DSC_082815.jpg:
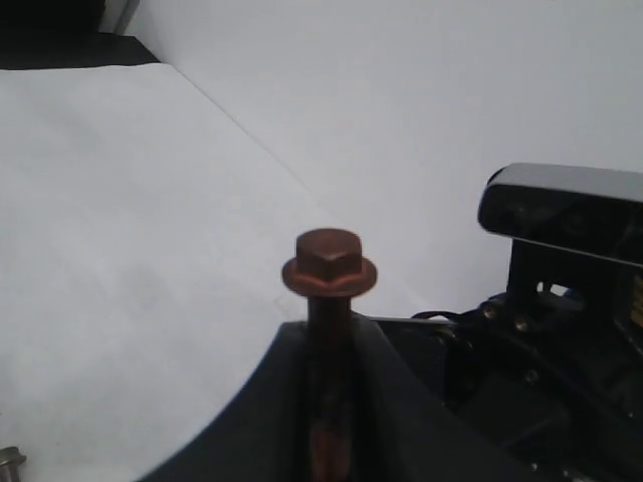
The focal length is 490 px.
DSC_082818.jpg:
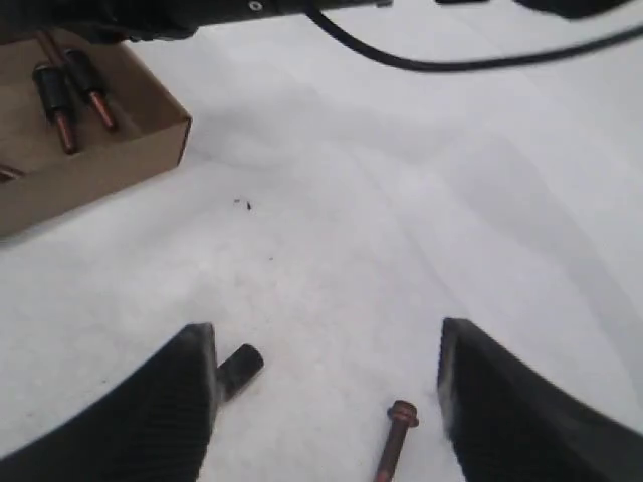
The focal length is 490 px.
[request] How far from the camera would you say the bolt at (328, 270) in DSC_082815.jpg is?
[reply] 98 millimetres
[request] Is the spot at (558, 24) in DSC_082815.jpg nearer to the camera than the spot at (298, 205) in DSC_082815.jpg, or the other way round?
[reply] the spot at (558, 24) in DSC_082815.jpg
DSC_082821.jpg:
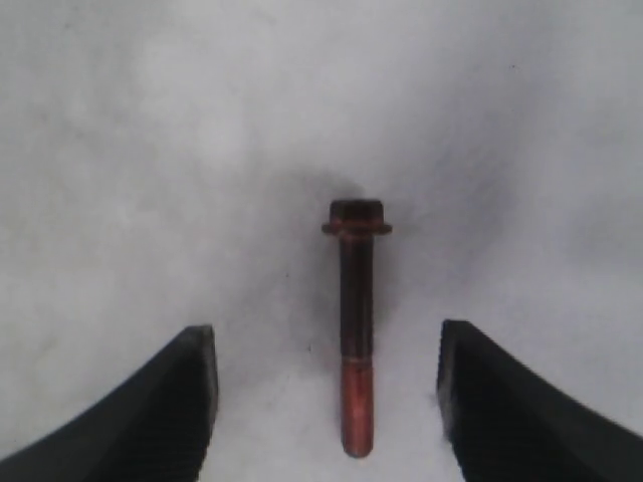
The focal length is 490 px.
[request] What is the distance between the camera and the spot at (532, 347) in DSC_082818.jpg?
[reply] 365 millimetres
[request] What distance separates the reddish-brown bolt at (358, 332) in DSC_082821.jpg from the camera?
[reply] 149 millimetres
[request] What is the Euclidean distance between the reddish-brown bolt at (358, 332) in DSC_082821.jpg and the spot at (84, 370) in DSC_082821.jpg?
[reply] 80 millimetres
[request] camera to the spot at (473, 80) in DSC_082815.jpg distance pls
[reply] 543 millimetres
